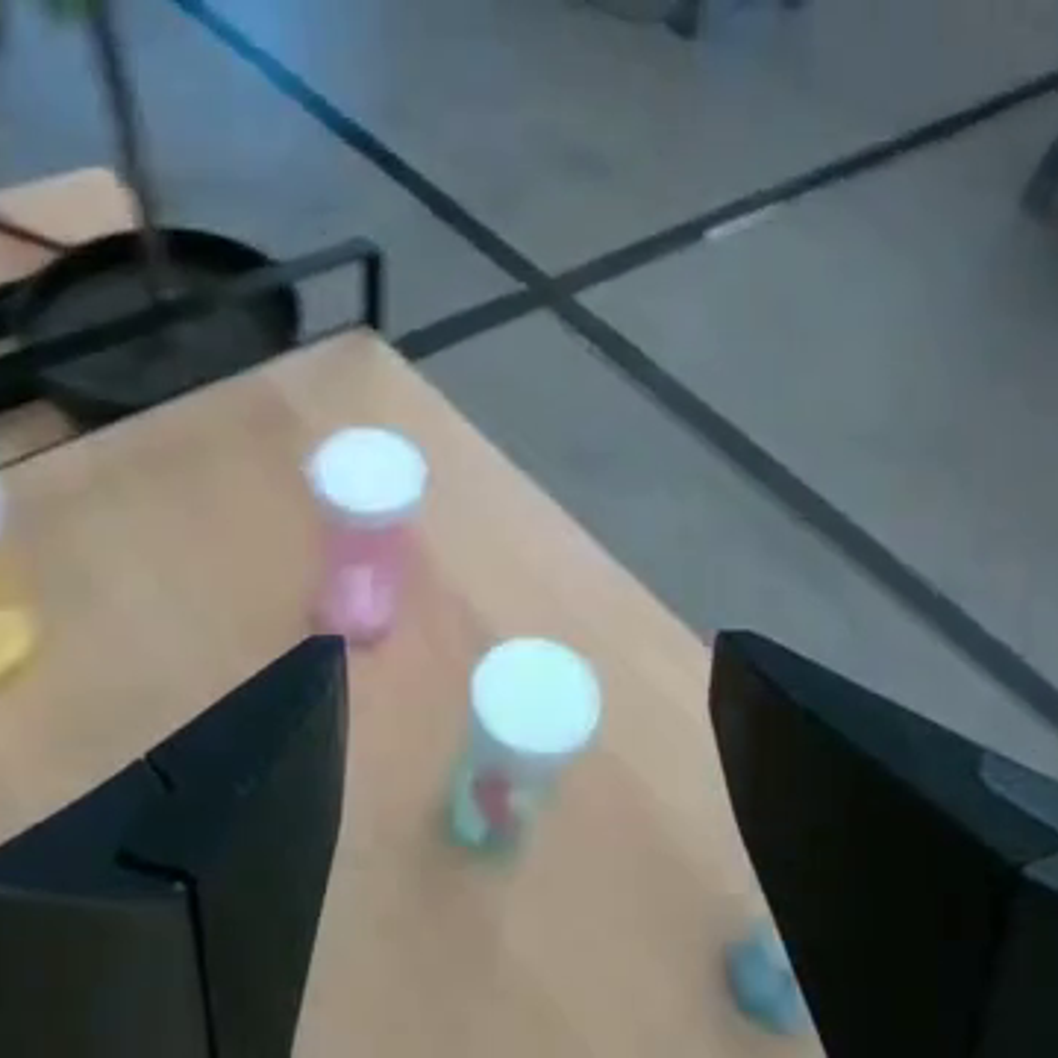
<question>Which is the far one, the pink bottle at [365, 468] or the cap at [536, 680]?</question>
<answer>pink bottle</answer>
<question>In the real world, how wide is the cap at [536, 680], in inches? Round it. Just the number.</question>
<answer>1</answer>
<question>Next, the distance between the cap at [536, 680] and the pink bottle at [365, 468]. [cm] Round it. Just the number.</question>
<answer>7</answer>
